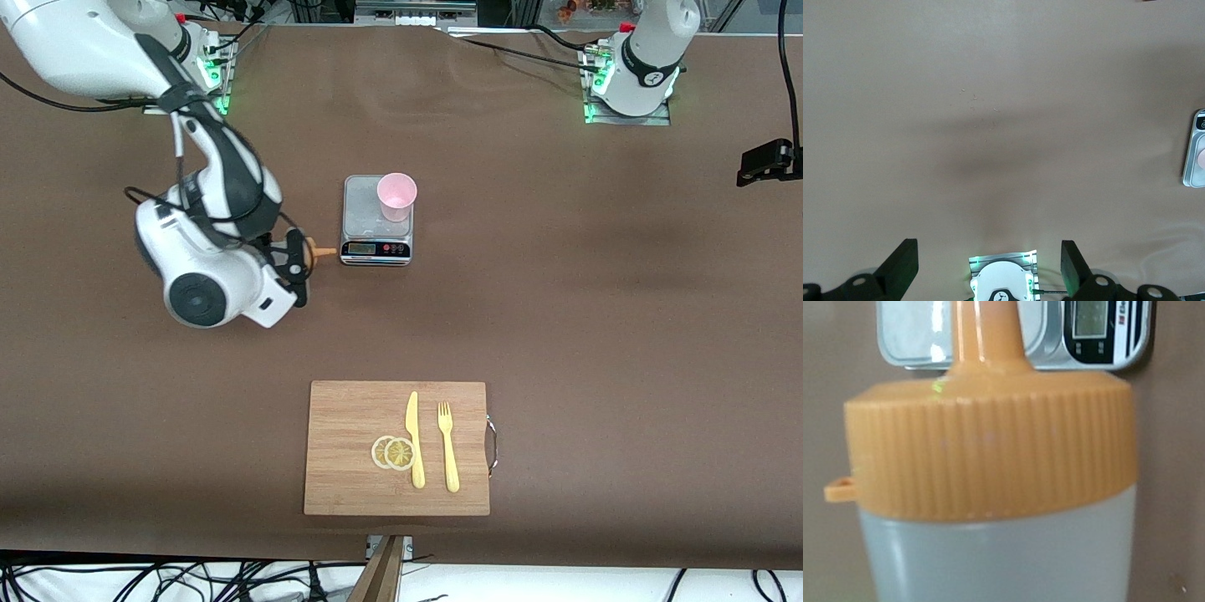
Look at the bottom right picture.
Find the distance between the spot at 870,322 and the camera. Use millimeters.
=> approximately 430 millimeters
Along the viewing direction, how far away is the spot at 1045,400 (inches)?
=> approximately 2.9 inches
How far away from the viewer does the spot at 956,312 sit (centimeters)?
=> approximately 9.0 centimeters
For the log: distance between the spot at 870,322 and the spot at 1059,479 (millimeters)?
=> approximately 391 millimeters
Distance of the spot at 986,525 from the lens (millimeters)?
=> approximately 73 millimeters
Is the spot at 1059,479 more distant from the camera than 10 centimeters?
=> no
